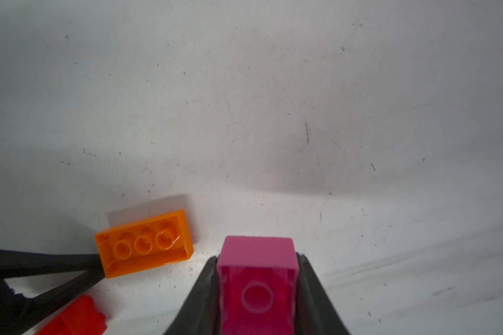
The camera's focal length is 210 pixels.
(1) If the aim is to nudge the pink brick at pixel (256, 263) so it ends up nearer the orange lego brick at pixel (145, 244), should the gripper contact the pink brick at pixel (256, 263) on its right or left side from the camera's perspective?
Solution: right
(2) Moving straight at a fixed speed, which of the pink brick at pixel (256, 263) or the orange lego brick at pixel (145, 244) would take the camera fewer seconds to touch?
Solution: the pink brick
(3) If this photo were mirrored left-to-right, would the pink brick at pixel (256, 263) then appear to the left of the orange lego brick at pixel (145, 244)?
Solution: yes
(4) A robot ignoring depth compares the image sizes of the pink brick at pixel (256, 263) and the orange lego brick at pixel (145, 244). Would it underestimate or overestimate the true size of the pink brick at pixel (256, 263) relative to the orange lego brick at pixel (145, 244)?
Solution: overestimate
